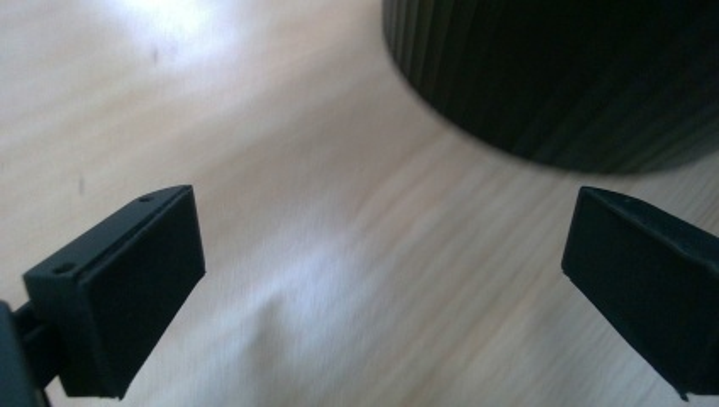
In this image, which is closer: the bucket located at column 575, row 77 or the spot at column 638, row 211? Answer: The spot at column 638, row 211.
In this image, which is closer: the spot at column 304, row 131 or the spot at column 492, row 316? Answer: The spot at column 492, row 316.
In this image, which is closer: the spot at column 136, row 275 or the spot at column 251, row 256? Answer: The spot at column 136, row 275.
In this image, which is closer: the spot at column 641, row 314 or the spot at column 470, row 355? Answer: The spot at column 641, row 314.
